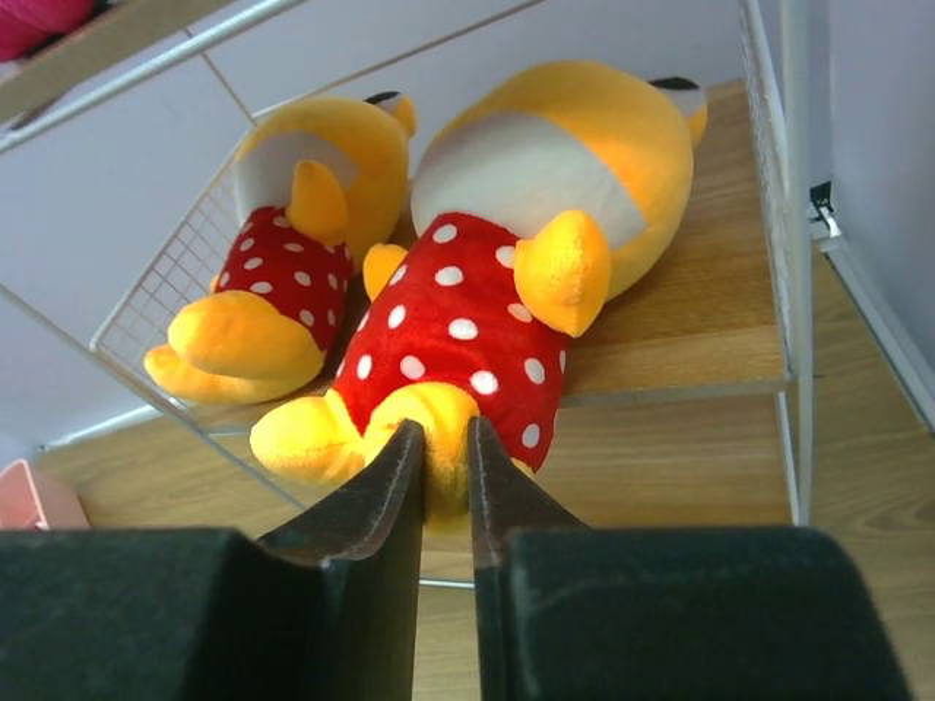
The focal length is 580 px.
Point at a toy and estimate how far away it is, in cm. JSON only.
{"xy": [323, 168], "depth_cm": 25.7}
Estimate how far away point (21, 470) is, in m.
0.723
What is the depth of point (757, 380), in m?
0.184
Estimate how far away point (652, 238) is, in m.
0.193
